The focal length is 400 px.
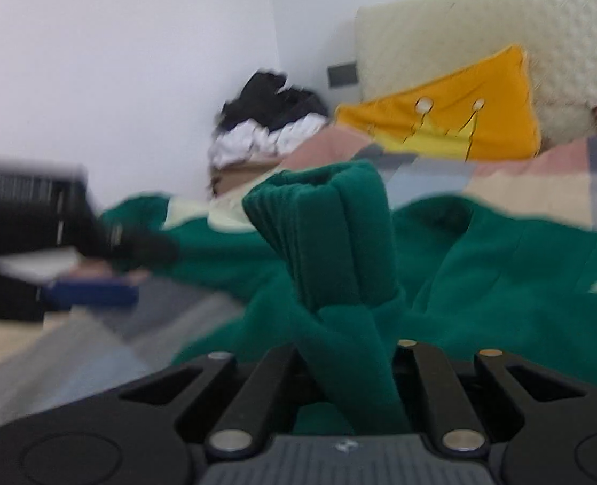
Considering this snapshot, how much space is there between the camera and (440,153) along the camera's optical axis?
2.887ft

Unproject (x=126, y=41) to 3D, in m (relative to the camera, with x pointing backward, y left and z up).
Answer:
(-1.133, 0.606, 0.666)

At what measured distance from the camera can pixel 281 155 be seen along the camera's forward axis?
4.238 ft

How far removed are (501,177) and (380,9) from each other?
834 mm

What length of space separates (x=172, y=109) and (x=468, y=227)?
1.201 metres

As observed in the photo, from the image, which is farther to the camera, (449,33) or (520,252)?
(449,33)

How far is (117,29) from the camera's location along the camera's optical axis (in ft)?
3.593

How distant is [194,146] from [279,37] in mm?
638

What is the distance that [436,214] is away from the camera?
46.1 centimetres

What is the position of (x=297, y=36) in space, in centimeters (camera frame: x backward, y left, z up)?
(-151.4, 2.7, 86.7)

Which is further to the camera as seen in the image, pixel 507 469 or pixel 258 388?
pixel 258 388

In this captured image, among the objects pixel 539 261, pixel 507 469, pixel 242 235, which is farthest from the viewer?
pixel 242 235

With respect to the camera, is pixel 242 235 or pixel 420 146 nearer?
pixel 242 235

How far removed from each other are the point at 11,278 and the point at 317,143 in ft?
3.024

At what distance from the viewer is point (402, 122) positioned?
1.035 m

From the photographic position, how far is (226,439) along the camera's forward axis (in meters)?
0.059

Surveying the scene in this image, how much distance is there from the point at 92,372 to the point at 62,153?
0.987m

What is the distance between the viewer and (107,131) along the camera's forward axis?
45.85 inches

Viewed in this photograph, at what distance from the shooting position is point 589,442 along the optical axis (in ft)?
0.149

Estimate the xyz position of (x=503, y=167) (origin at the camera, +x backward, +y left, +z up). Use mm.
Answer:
(-707, -408, 151)

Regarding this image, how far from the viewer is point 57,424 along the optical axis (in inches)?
2.25

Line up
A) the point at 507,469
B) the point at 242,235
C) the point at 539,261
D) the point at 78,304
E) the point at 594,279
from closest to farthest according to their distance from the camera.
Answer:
1. the point at 507,469
2. the point at 78,304
3. the point at 594,279
4. the point at 539,261
5. the point at 242,235

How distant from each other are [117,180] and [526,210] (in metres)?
1.190
